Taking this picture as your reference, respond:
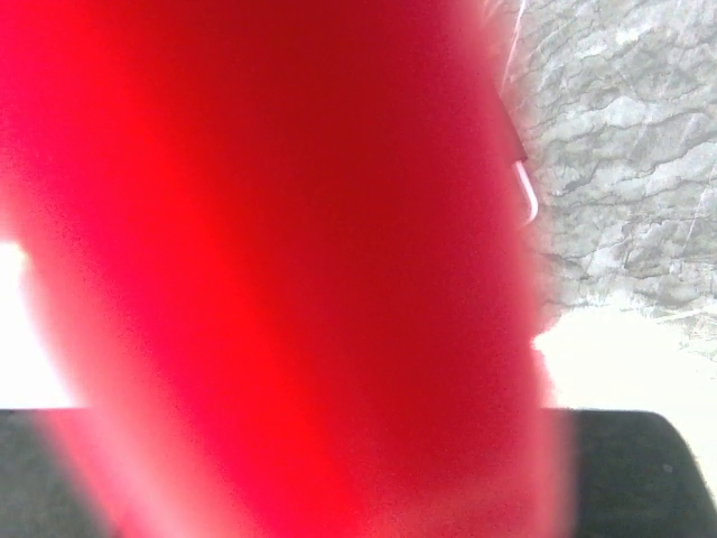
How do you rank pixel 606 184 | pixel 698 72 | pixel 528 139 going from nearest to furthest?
pixel 698 72 → pixel 606 184 → pixel 528 139

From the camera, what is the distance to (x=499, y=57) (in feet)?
0.646

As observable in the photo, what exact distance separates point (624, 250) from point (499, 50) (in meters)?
0.103

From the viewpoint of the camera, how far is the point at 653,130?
0.156m

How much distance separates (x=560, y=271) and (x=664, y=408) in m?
0.064

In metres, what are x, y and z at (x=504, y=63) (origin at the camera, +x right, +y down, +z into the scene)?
(0.061, -0.091, 0.195)

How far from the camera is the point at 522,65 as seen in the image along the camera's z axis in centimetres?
18.9

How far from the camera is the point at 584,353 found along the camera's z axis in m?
0.184

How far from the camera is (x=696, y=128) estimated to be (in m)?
0.148

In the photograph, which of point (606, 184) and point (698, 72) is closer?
point (698, 72)

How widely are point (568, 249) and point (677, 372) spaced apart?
0.060 meters

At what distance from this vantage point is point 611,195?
0.169 metres

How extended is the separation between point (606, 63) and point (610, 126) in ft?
0.077

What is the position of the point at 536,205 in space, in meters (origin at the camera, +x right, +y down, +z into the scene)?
(0.074, -0.027, 0.192)

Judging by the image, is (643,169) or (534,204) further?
(534,204)

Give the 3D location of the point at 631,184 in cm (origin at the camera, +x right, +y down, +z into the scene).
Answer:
(9.9, -3.1, 16.4)

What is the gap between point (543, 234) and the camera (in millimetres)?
191

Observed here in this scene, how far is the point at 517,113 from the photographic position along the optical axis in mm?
194

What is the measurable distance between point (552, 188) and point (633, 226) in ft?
0.116

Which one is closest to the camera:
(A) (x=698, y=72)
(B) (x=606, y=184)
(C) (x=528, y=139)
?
(A) (x=698, y=72)

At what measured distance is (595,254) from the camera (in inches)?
6.95

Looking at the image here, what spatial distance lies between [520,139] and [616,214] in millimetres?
52

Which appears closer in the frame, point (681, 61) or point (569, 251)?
point (681, 61)
